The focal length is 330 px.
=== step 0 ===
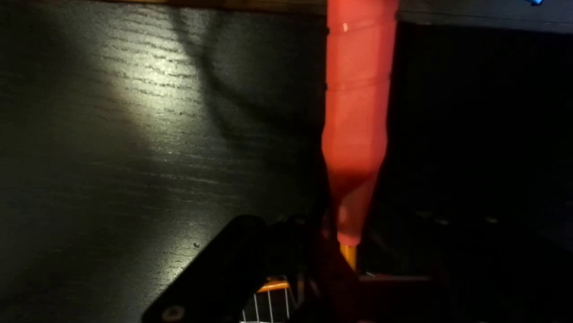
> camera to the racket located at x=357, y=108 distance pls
around 138mm
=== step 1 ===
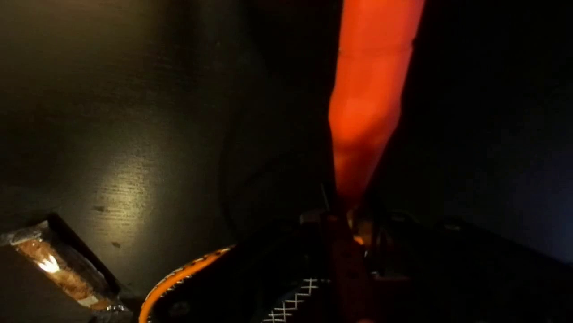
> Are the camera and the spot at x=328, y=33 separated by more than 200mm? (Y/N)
Y
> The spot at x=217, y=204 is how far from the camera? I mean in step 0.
around 197mm
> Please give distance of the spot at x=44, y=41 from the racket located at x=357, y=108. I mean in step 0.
around 158mm
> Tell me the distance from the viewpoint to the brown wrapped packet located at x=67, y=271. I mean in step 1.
around 337mm
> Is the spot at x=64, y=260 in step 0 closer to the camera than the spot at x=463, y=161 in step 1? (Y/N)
Y
